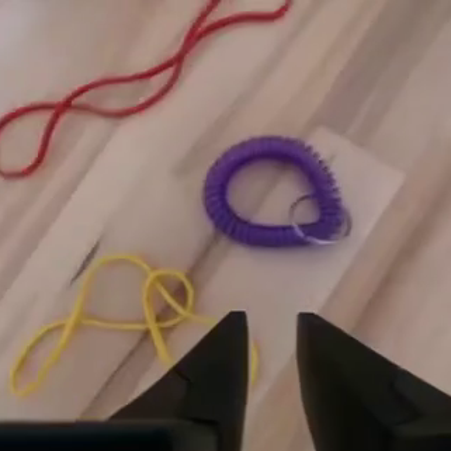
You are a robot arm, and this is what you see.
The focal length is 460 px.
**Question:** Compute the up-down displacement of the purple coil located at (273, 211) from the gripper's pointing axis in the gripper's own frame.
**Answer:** Up 10 mm.

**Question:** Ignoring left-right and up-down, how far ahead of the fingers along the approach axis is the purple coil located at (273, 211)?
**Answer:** 83 mm.

